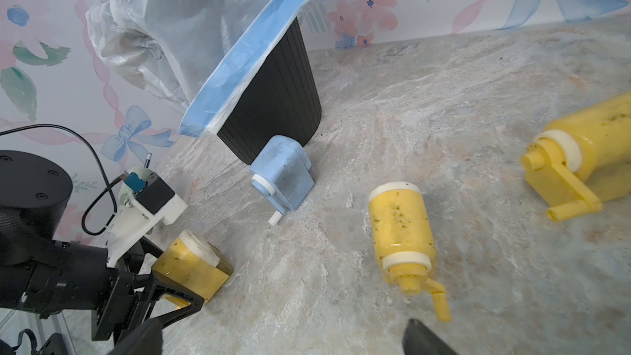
Side offset from my fingertips to the yellow sharpener seen at (192, 263) in millimeters? Roughly is fine. Leave out the unit. Use signs: + is left.

117

Tell me whether the jaws would still fall short of the yellow sharpener seen at (192, 263) once pushed 86 millimeters along their axis. Reply YES or NO.

YES

